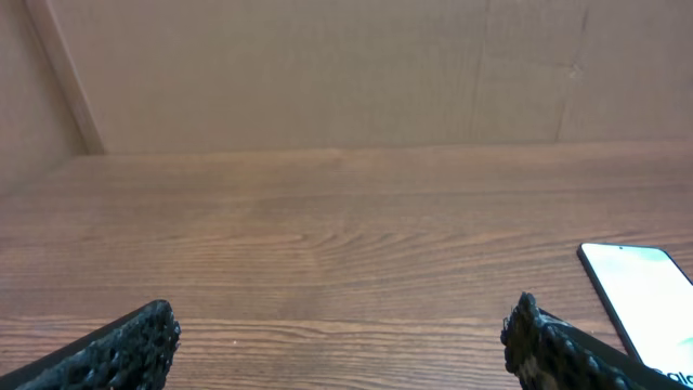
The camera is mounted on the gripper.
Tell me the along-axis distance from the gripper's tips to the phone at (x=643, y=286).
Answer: Looks like 16.7 centimeters.
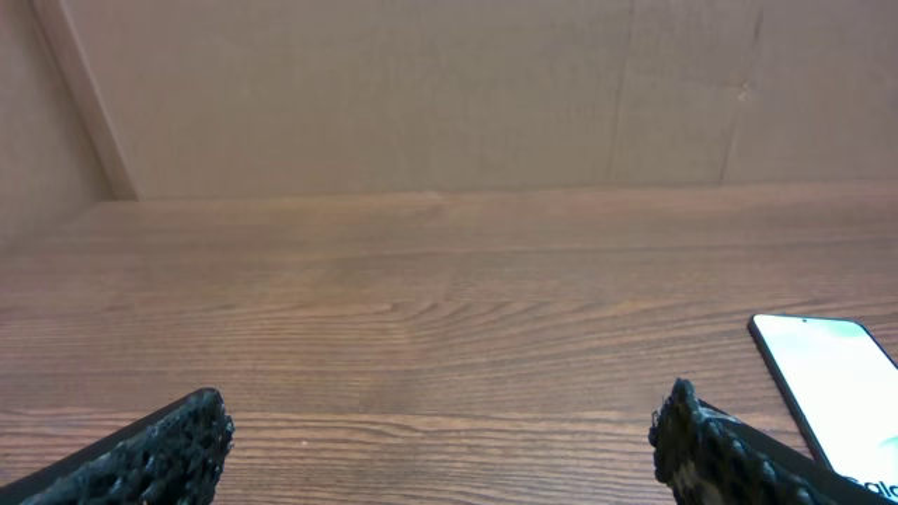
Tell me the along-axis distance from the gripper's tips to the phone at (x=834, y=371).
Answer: Looks like 16.7 centimeters.
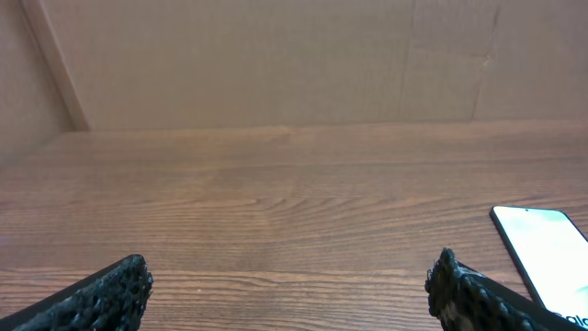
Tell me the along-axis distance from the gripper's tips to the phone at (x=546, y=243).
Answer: Looks like 16.7 centimeters.
